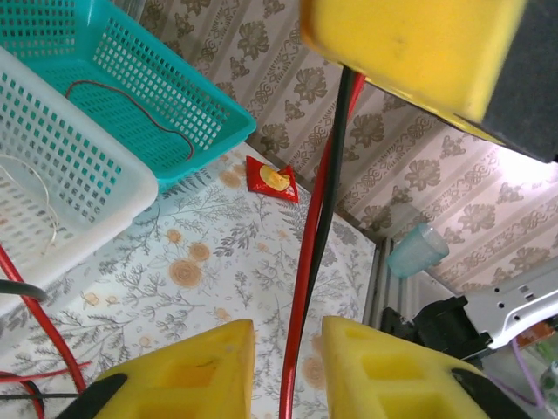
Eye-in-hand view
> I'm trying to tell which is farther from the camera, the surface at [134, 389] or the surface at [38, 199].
the surface at [38, 199]
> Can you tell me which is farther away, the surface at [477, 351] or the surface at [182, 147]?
the surface at [182, 147]
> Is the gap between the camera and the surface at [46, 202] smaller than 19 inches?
yes
